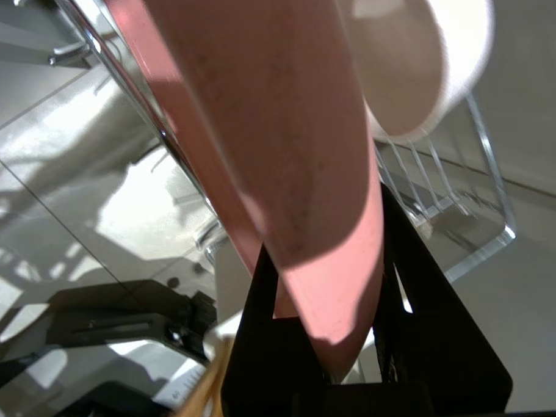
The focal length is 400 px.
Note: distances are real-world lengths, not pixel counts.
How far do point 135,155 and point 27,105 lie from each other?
0.197 m

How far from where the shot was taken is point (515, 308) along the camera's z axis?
318 mm

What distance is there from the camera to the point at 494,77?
39.4 centimetres

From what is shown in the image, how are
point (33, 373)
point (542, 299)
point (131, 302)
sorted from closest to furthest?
point (542, 299), point (33, 373), point (131, 302)

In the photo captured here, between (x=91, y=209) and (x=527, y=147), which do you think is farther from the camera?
(x=91, y=209)

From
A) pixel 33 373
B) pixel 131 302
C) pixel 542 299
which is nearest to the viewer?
pixel 542 299

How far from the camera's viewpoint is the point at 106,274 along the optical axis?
2.735 feet

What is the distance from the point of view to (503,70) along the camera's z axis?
1.239ft

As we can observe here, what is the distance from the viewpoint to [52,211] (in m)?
0.777

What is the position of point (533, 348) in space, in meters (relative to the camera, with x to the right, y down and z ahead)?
(0.190, 0.104, 0.282)

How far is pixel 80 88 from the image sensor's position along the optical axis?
73.9 cm

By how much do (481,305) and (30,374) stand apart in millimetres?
644

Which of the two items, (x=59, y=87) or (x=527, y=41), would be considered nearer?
(x=527, y=41)

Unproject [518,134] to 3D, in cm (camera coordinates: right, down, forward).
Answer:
(25.7, -7.9, 40.9)

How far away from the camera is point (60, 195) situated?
768 millimetres

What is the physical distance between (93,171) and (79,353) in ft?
1.063

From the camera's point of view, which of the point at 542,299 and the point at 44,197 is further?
the point at 44,197

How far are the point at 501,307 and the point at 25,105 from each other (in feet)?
2.626

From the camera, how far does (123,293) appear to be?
2.784 feet

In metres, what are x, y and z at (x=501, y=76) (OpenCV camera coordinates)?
(0.223, -0.131, 0.384)

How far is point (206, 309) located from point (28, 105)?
0.491 meters

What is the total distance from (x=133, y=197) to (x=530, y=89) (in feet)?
2.208

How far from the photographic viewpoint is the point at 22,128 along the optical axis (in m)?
0.742
